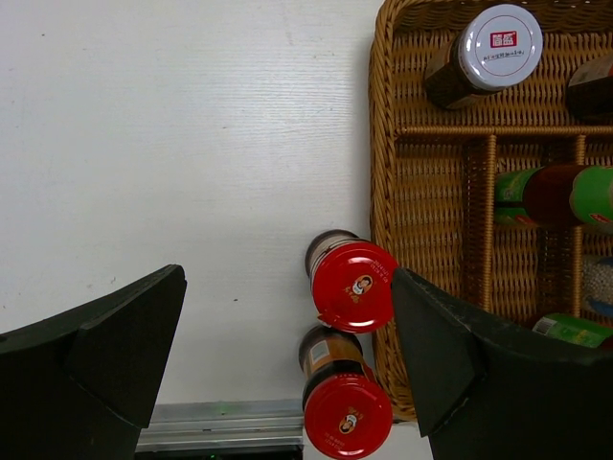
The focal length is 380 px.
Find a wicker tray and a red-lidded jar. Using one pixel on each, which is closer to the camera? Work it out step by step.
Wicker tray: at (439, 158), depth ~ 39.1 cm
Red-lidded jar: at (348, 407), depth ~ 27.4 cm
Comparison: 27.4 < 39.1
Closer to the camera: red-lidded jar
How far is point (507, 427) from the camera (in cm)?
6.7
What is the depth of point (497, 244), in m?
0.40
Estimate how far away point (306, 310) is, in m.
0.40
